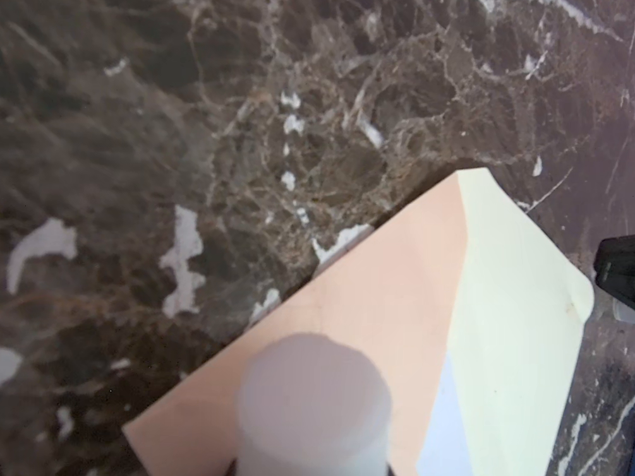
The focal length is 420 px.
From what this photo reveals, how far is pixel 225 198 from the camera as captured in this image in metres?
0.089

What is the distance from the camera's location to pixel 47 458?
0.234 feet

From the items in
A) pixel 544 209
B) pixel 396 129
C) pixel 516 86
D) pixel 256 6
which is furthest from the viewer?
pixel 544 209

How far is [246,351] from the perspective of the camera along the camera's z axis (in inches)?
3.74

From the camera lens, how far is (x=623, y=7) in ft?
0.750

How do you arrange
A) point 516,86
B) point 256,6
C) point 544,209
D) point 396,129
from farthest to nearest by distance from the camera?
point 544,209 → point 516,86 → point 396,129 → point 256,6

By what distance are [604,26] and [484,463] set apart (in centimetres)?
20.1

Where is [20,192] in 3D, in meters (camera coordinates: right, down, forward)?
(-0.047, -0.007, 0.066)

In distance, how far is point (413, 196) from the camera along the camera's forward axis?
0.424 feet

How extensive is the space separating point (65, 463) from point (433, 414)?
108 millimetres

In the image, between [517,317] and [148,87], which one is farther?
[517,317]

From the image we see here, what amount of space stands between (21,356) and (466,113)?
136mm

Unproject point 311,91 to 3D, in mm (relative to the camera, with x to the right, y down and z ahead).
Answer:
(-2, -33, 101)

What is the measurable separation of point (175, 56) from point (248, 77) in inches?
0.63

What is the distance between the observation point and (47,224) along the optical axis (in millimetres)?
69

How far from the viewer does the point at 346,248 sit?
0.113 m

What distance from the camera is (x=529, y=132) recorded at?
0.173 metres

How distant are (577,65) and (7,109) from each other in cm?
22.0

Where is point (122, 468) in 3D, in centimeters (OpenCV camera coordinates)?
(-3.7, 4.1, 8.0)

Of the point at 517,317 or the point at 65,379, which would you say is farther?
the point at 517,317

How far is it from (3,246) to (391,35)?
0.102 meters

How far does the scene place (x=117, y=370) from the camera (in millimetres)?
78

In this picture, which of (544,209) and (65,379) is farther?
(544,209)
